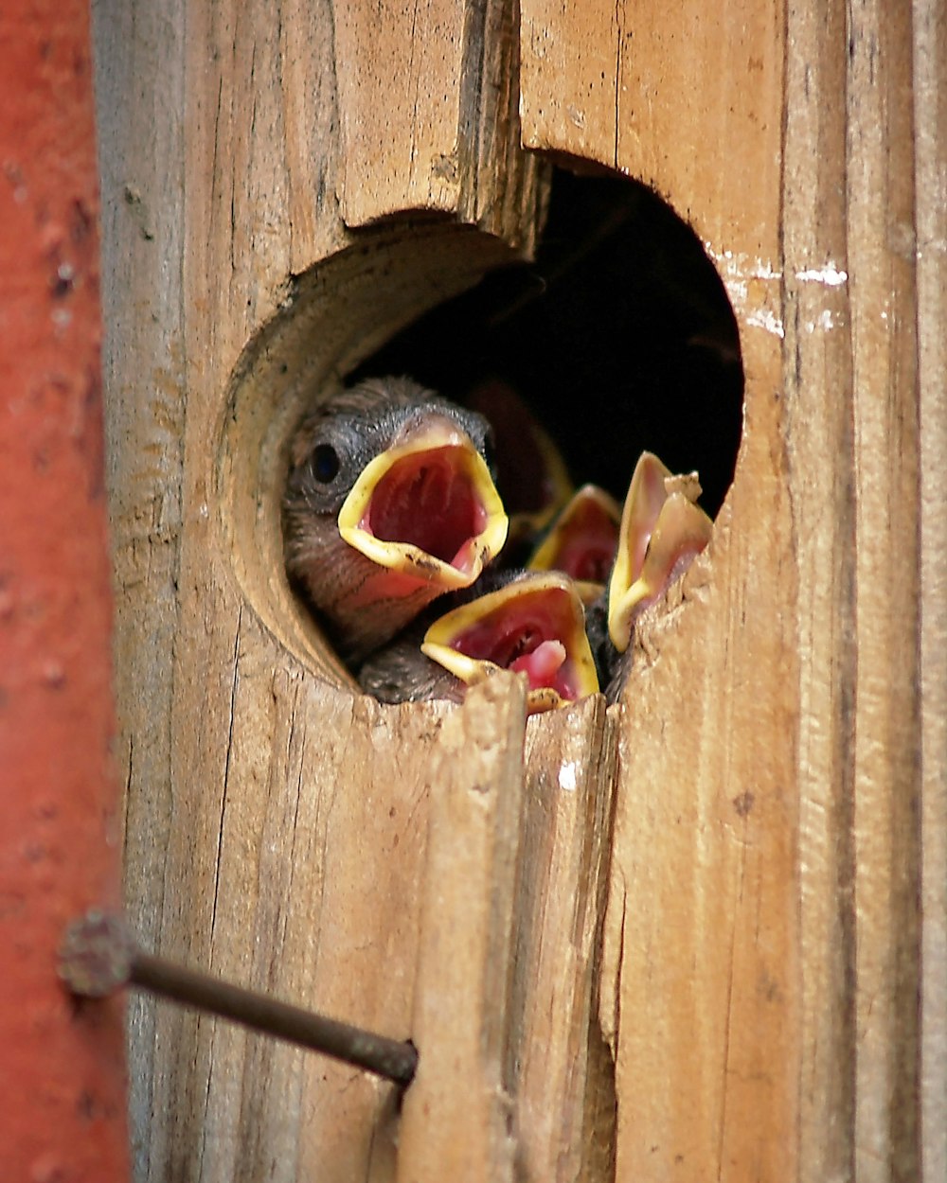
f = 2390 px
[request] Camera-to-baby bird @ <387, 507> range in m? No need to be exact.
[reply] ~0.20 m.
